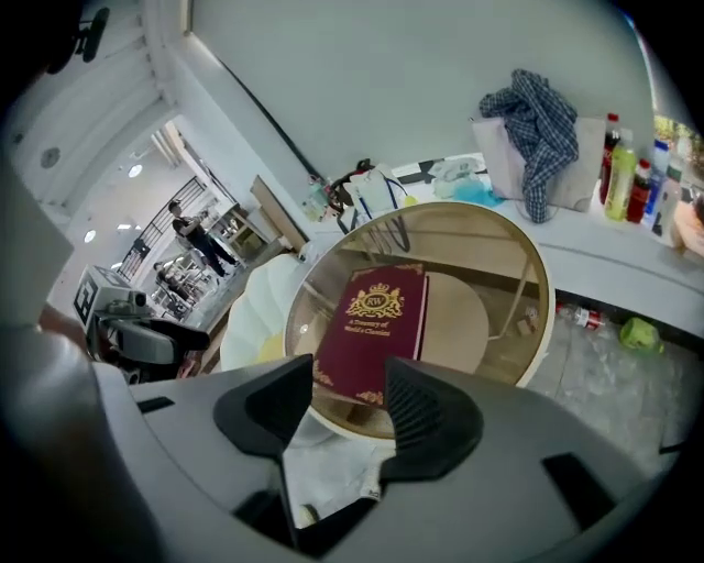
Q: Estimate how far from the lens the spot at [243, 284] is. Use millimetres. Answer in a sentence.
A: From the lens, the spot at [243, 284] is about 1946mm away.
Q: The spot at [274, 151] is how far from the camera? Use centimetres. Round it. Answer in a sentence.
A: Looking through the camera, the spot at [274, 151] is about 96cm away.
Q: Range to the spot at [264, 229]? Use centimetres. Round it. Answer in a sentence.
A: The spot at [264, 229] lies at roughly 224cm from the camera.
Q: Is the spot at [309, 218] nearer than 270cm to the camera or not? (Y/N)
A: Y
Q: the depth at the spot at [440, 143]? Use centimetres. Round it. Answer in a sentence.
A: The z-distance from the camera to the spot at [440, 143] is 46cm.
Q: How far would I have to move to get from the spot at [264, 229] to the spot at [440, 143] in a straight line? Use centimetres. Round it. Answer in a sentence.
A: The distance separating the spot at [264, 229] and the spot at [440, 143] is roughly 239cm.
